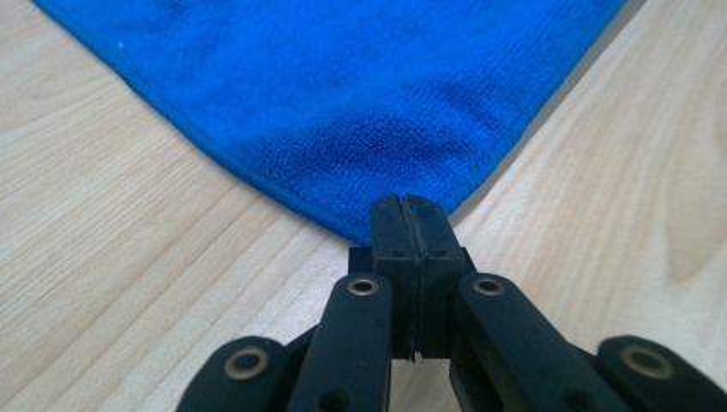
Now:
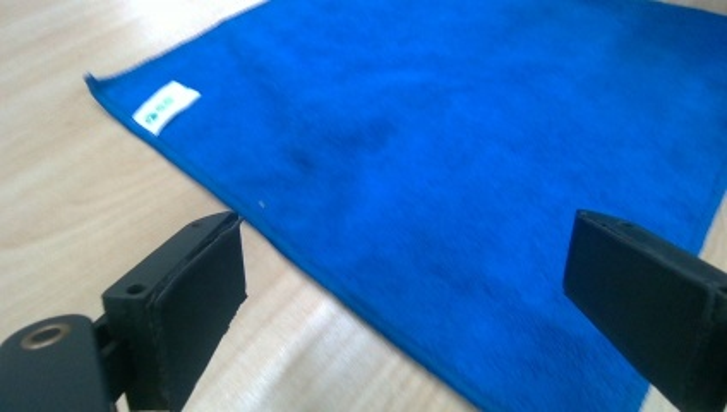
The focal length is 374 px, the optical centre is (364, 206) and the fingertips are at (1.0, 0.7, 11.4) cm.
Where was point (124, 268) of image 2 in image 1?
[83, 161]
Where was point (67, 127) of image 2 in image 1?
[25, 22]
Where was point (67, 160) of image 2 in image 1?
[26, 55]
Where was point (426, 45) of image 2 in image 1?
out of view
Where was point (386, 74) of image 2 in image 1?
out of view
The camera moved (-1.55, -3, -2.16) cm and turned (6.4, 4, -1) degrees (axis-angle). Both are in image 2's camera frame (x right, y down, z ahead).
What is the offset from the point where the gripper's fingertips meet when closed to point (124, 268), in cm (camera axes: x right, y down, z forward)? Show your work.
In image 1: (83, 161)
Lens distortion: small
Without the rotation = (83, 161) rotated by (-6.4, -4, 1) degrees = (43, 196)
Parallax in x = 43 − 124 = -81 px
Pixels from centre = 43 − 364 = -321 px
Depth = (focal length × move right − pixels from centre × move ahead) ÷ parallax = (374 × (-1.55) − (-321) × (-2.16)) ÷ (-81) = (-579.7 − 693.36) ÷ (-81) = -1273.06 ÷ (-81) = 15.7 cm
Right of the camera ≈ -10.2 cm
Down from the camera ≈ 2.7 cm
From the fingertips = (right, down, depth) − fingertips = (-10.2, 2.7, 15.7) − (1.0, 0.7, 11.4) = (-11.2, 2.0, 4.3) cm
If I closed now, would that point be between the fingertips? no
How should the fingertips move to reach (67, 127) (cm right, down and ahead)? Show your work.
In image 1: (25, 22)
Lens distortion: small
Without the rotation = (25, 22) rotated by (-6.4, -4, 1) degrees = (-4, 55)
Parallax in y = 55 − 127 = -72 px
Pixels from centre = 55 − 206 = -151 px
Depth = (focal length × move down − pixels from centre × move ahead) ÷ parallax = (374 × (-3) − (-151) × (-2.16)) ÷ (-72) = (-1122 − 326.16) ÷ (-72) = -1448.16 ÷ (-72) = 20.1 cm
Right of the camera ≈ -16.2 cm
Down from the camera ≈ -4.3 cm
From the fingertips = (right, down, depth) − fingertips = (-16.2, -4.3, 20.1) − (1.0, 0.7, 11.4) = (-17.2, -5.0, 8.7) cm
If I closed now, would that point be between the fingertips? no
